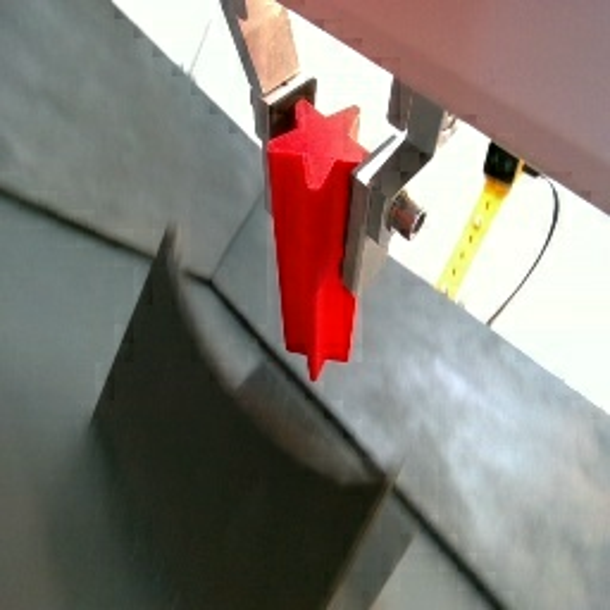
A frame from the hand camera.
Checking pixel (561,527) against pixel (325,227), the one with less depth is pixel (325,227).
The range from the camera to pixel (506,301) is 51.6 centimeters.
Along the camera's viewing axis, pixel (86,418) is 16.7 centimeters out.
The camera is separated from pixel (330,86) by 71.7 centimeters.
